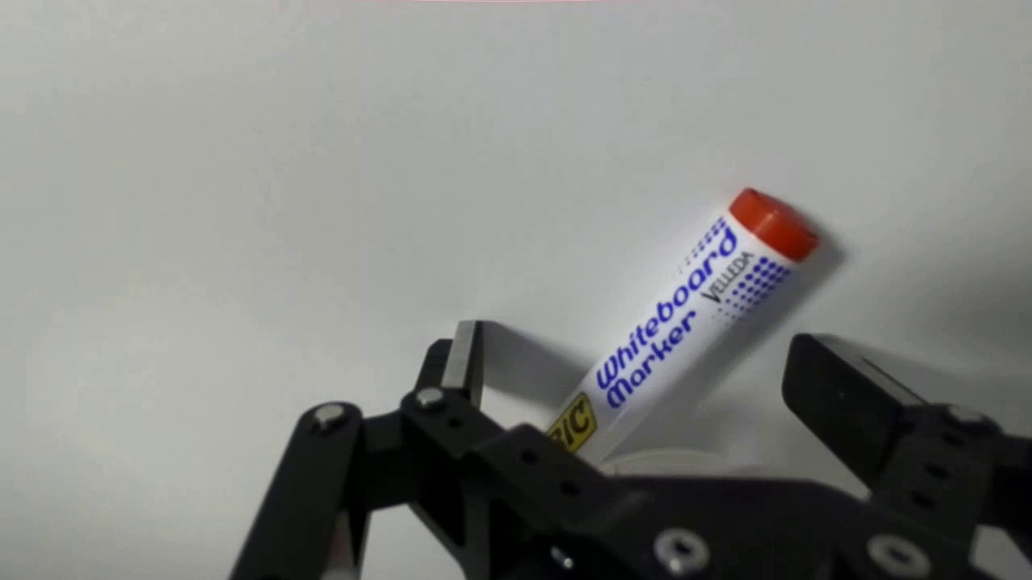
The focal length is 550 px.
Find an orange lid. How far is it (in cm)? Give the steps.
Pixel: (764, 214)
Edges: (739, 195), (811, 251)
Size in pixels = sqrt((811 - 739)**2 + (251 - 195)**2) = 91 px
Physical size ~ 1.9 cm
Distance = focal length * physical size / size in pixels = 550 * 1.9 / 91 = 11.5 cm
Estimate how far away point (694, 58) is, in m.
0.119
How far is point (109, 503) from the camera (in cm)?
20.3
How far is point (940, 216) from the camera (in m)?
0.133
